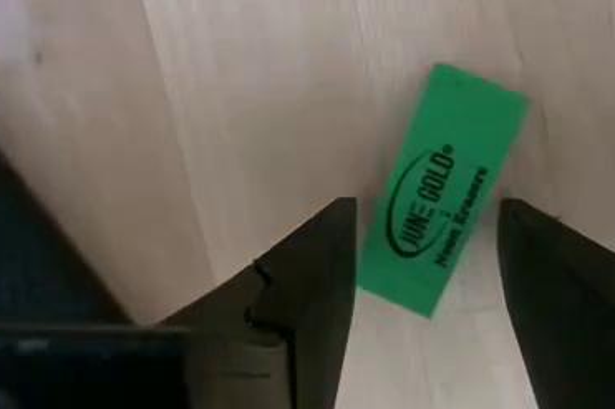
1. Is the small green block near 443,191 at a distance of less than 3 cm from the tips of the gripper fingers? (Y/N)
Y
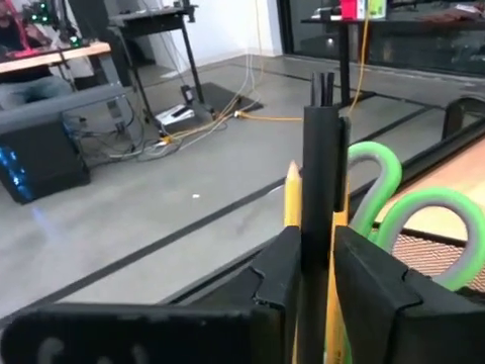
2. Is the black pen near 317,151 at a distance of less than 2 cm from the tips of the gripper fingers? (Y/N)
N
